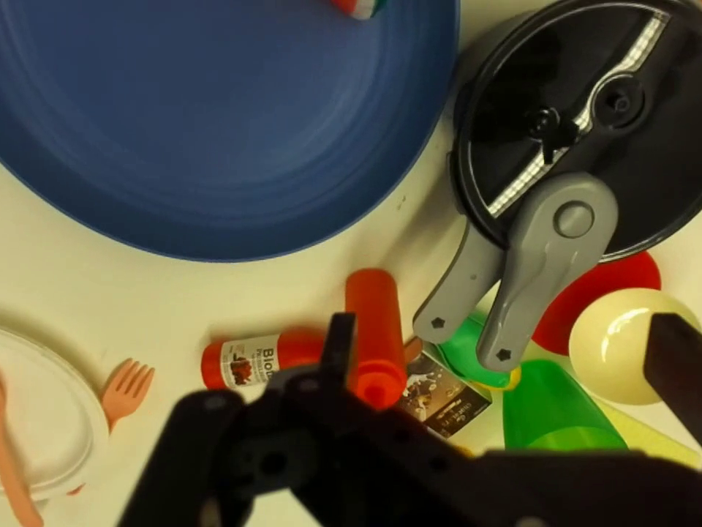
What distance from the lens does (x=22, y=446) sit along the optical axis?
43.2 cm

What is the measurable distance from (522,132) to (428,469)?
0.577 ft

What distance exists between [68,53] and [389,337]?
0.23 m

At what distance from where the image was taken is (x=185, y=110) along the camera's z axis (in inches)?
12.18

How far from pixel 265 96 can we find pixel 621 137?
187mm

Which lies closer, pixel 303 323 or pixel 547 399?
pixel 547 399

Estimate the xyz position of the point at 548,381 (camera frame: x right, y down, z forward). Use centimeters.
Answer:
(13.7, 8.2, 36.0)

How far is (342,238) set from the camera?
348 mm

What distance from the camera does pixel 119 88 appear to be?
0.30 metres

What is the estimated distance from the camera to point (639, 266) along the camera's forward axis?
0.33m

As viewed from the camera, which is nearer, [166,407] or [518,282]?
[518,282]

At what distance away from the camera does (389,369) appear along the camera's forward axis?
284mm

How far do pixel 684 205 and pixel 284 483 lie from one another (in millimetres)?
213

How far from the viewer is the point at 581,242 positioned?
0.23 meters

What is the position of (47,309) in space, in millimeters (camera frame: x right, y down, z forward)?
(-203, 31, 381)

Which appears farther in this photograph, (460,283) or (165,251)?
(165,251)

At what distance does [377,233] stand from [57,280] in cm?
21.2

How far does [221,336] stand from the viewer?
0.39 m

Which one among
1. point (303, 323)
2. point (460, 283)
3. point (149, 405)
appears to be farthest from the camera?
point (149, 405)

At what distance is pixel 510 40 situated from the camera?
0.21 meters

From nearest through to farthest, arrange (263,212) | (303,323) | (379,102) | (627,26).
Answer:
(627,26) < (379,102) < (263,212) < (303,323)

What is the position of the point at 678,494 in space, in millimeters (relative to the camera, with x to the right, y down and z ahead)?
(52, 37, 82)

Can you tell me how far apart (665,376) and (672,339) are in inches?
0.44
